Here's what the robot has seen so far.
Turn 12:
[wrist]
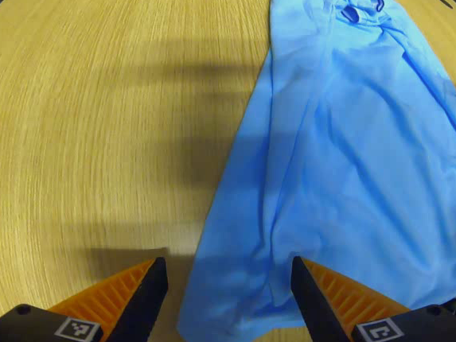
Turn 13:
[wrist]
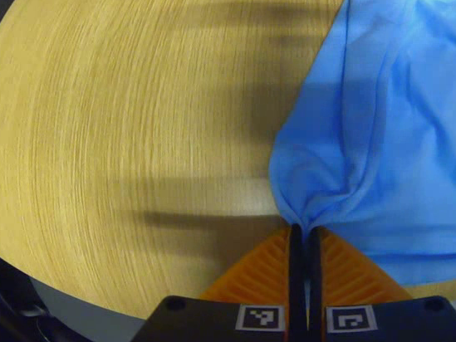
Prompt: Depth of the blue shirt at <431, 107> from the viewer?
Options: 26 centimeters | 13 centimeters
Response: 13 centimeters

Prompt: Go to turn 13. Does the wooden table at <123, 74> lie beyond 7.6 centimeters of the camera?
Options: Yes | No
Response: Yes

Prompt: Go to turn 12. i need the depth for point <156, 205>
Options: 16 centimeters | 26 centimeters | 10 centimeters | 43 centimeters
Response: 16 centimeters

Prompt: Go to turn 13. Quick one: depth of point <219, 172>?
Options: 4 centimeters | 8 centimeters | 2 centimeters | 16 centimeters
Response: 16 centimeters

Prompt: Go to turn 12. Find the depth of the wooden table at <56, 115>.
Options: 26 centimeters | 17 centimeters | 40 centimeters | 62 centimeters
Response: 17 centimeters

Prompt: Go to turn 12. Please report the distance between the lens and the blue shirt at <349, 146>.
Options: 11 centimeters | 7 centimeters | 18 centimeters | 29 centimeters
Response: 18 centimeters

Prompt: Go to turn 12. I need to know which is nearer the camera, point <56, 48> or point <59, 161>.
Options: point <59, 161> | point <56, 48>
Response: point <59, 161>

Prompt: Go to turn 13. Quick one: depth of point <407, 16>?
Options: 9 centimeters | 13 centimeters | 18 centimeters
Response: 13 centimeters

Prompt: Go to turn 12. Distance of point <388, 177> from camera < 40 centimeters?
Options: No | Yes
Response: Yes

